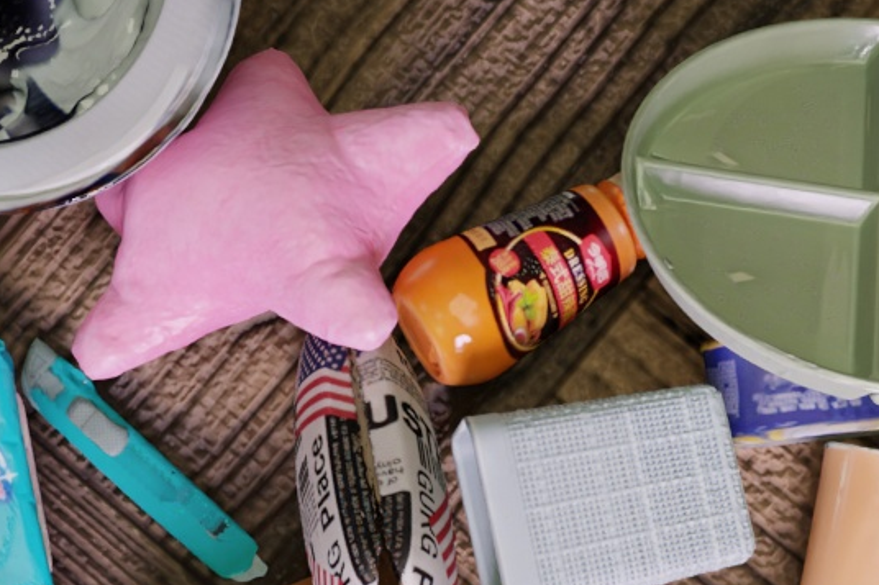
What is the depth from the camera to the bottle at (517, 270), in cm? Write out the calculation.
Edge pixels: (402, 334), (637, 240)
Actual size across the view ≈ 11.6 cm
Apparent size = √((637 - 402)² + (334 - 240)²) = 253 px
Focal length ≈ 1500 px
Depth = focal length · actual size / apparent size = 1500 · 11.6 / 253 = 68.8 cm
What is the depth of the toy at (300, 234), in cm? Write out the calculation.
Edge pixels: (81, 369), (466, 114)
Actual size across the view ≈ 20.9 cm
Apparent size = √((466 - 81)² + (369 - 114)²) = 462 px
Depth = focal length · actual size / apparent size = 1500 · 20.9 / 462 = 67.9 cm
